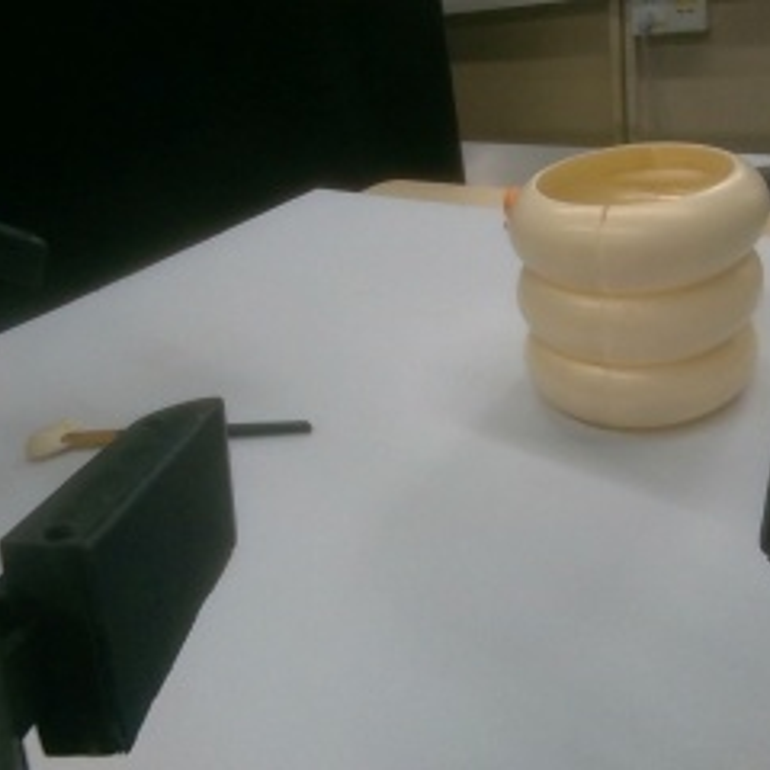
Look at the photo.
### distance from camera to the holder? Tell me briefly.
26 cm from the camera.

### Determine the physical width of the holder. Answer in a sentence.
It measures about 10 cm.

